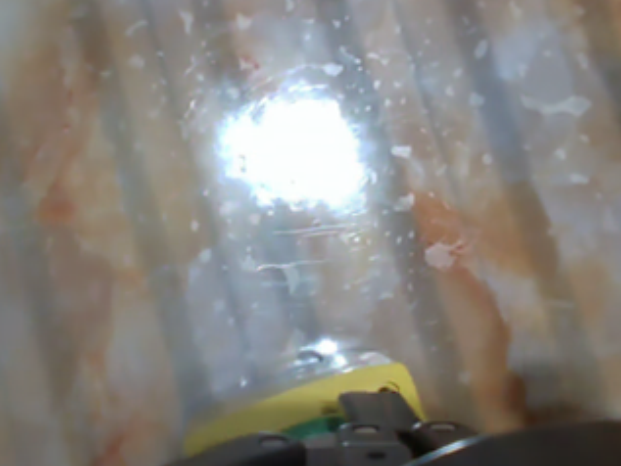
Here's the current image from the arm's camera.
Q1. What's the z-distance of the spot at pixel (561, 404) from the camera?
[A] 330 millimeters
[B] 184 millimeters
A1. [A] 330 millimeters

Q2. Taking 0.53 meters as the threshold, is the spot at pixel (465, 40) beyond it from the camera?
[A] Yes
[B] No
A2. [B] No

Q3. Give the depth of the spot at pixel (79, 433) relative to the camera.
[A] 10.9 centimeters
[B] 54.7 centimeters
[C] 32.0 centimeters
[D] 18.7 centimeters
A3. [C] 32.0 centimeters

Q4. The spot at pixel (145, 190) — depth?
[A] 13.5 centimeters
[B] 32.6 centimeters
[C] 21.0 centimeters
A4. [B] 32.6 centimeters

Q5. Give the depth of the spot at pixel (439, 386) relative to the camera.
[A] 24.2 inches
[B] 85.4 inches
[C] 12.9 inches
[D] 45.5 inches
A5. [C] 12.9 inches

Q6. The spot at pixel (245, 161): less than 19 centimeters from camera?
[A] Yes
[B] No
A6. [B] No

